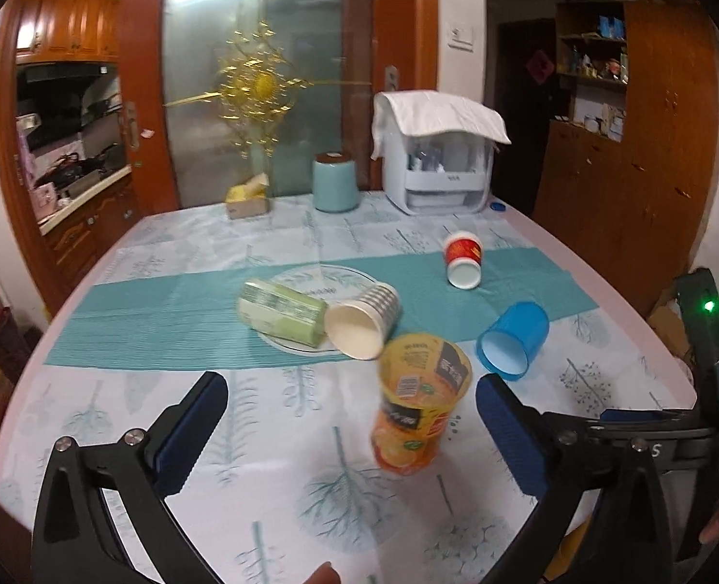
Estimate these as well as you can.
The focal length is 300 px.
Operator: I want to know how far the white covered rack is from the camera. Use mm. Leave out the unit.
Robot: 648
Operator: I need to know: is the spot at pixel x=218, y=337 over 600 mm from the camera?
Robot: No.
